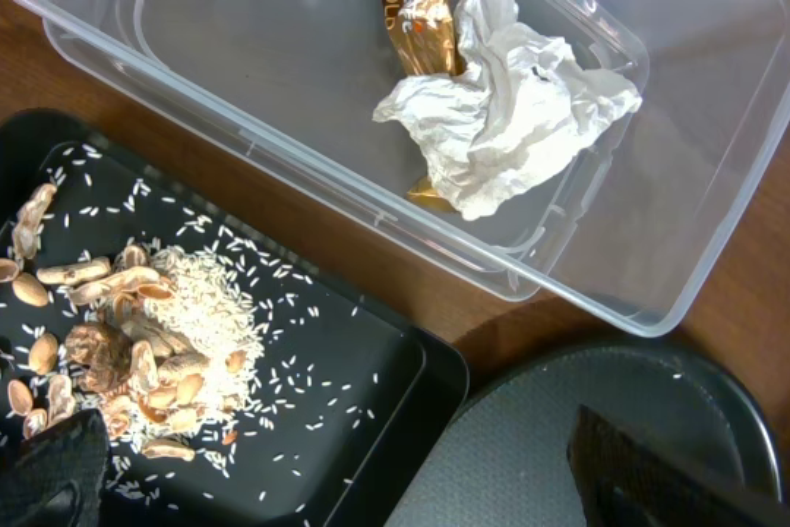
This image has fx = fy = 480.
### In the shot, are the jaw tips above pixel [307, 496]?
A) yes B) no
A

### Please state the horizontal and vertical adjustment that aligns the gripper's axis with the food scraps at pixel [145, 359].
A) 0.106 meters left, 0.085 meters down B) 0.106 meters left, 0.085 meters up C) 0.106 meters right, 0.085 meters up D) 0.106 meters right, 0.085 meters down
A

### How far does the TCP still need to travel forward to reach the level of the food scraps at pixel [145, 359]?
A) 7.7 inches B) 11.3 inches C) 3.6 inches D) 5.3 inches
D

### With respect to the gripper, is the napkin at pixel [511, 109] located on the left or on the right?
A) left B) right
B

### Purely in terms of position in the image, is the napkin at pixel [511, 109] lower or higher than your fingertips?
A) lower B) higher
B

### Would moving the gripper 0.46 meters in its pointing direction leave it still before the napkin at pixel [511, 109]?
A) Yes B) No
B

